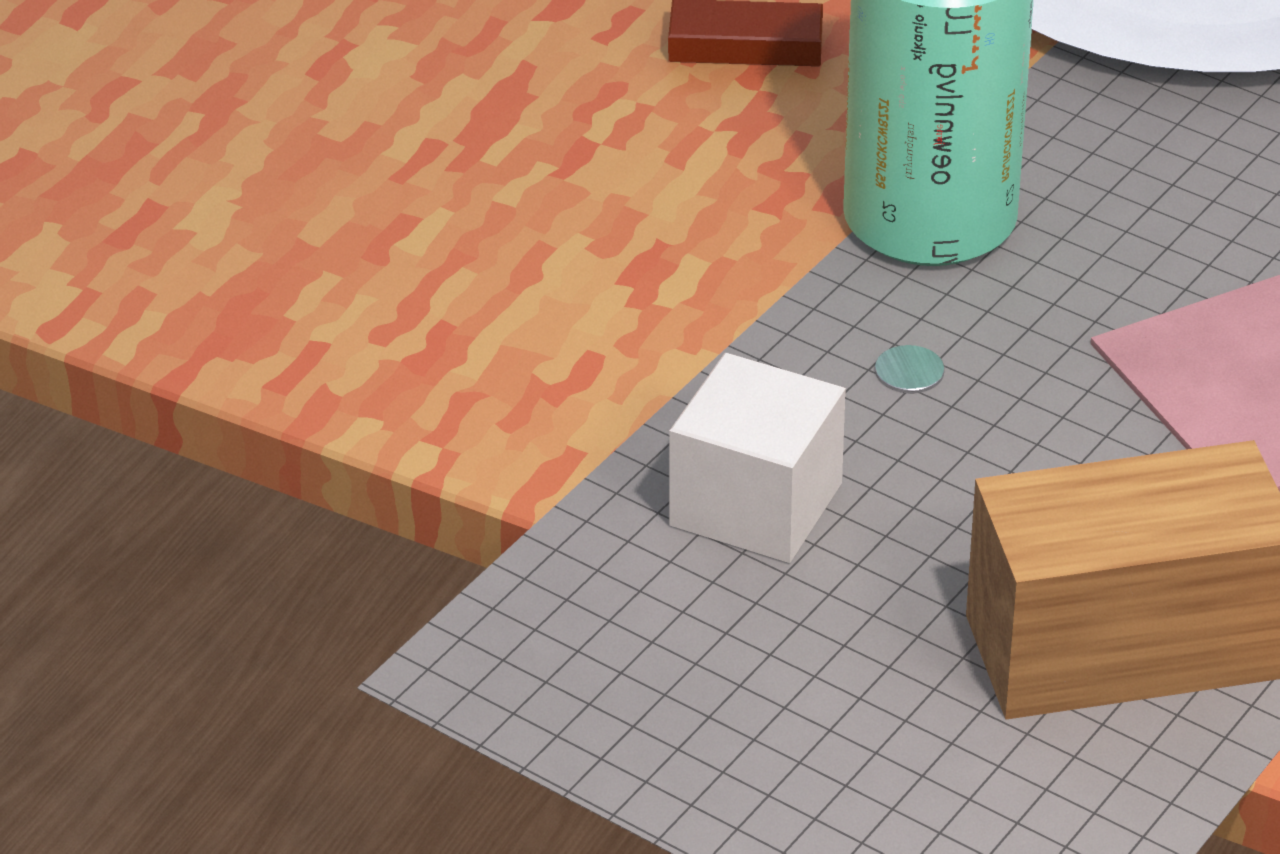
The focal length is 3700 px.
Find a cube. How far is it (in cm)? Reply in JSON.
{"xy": [756, 457], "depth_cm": 122.4}
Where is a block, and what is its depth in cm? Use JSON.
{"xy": [745, 32], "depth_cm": 146.2}
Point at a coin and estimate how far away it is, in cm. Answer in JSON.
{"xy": [909, 369], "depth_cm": 132.2}
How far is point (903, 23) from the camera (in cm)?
129.6
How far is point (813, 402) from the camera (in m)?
1.243
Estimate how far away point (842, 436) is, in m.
1.263
